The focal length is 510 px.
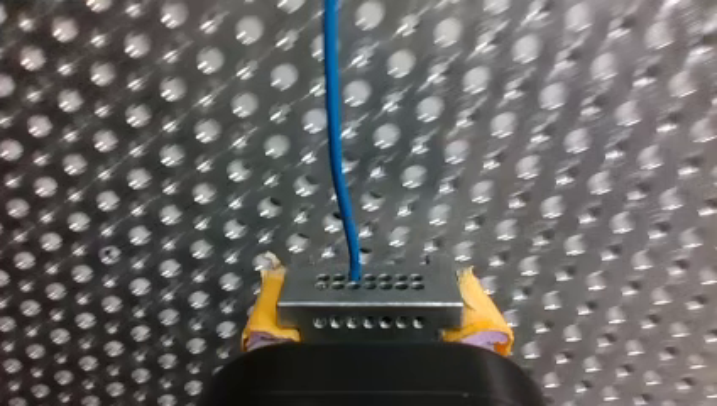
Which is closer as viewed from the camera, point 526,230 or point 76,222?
point 526,230

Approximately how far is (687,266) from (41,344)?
307 mm

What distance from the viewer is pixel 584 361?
0.766 feet

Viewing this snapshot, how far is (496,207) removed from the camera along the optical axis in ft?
0.679

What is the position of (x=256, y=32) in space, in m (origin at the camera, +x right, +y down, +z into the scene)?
(-0.039, -0.068, 0.188)

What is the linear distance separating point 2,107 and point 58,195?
42 millimetres

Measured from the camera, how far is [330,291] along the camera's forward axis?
11.2 centimetres

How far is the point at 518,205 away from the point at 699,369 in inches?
4.61

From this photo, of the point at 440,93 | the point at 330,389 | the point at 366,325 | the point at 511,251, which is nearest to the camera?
the point at 330,389

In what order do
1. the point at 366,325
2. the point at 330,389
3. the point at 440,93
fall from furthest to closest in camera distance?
the point at 440,93 → the point at 366,325 → the point at 330,389

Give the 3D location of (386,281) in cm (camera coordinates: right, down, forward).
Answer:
(0.6, 1.5, 11.5)

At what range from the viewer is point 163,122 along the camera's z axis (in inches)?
8.11

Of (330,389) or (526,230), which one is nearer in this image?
(330,389)

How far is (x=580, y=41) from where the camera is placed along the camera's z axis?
0.585 ft

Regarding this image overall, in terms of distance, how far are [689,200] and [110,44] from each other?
23.0 centimetres

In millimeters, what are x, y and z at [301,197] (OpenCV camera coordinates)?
(-25, -9, 214)

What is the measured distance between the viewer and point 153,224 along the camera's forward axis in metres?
0.227

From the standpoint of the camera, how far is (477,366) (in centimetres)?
8.2

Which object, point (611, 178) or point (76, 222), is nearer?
point (611, 178)

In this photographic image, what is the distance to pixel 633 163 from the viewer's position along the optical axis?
194 mm

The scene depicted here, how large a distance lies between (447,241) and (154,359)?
6.35 inches

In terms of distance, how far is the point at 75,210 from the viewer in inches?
9.00

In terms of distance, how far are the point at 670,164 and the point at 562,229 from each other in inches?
1.77
